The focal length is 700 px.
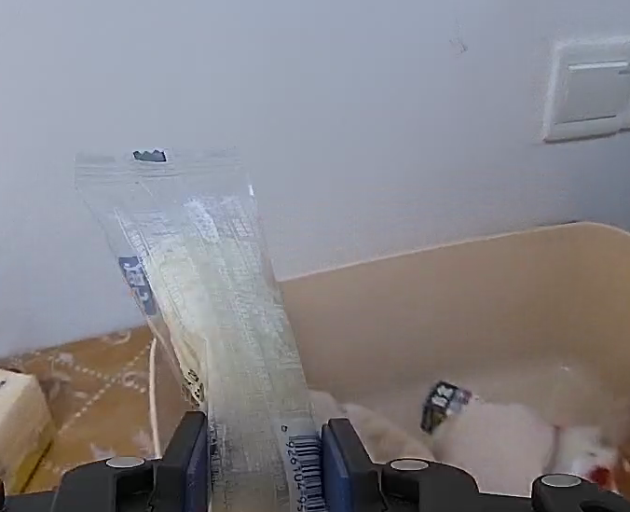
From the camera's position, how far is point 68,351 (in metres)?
0.490

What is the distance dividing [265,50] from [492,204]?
247 millimetres

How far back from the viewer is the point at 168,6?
387 mm

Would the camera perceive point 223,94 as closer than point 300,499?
No

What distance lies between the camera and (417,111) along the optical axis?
1.619 ft

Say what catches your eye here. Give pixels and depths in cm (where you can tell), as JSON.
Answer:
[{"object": "clear snack packet", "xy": [219, 363]}, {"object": "wall socket", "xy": [615, 88], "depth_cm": 54.4}, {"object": "beige bin", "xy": [568, 308], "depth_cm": 43.0}]

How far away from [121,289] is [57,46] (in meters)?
0.186

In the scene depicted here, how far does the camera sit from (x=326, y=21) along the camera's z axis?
0.430m

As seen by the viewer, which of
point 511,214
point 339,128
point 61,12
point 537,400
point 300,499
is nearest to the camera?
point 300,499

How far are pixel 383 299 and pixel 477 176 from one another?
0.671 feet

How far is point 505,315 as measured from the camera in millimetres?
424

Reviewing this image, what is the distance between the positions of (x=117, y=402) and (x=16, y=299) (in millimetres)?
104

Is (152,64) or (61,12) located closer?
(61,12)

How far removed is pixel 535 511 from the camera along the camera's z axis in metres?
0.094

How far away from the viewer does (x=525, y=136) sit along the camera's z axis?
0.545 m

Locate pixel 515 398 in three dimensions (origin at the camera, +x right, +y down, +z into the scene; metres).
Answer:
(0.133, 0.093, 0.439)

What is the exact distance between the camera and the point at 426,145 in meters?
0.514

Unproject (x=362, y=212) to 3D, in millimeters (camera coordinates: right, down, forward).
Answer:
(36, -33, 528)
